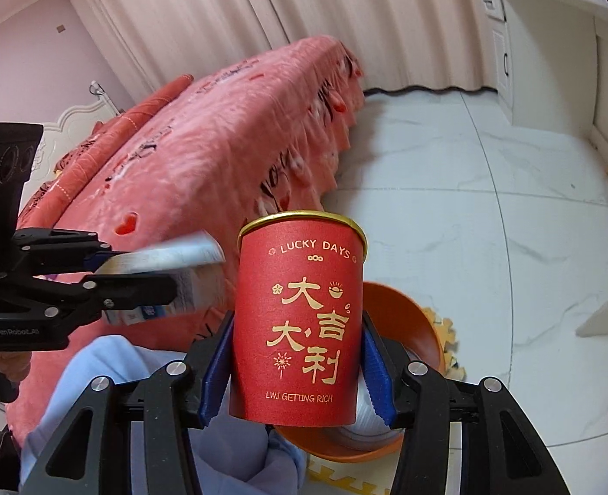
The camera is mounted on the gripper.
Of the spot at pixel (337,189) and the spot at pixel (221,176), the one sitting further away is the spot at pixel (337,189).
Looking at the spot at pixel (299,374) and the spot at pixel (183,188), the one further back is the spot at pixel (183,188).
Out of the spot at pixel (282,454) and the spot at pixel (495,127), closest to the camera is the spot at pixel (282,454).
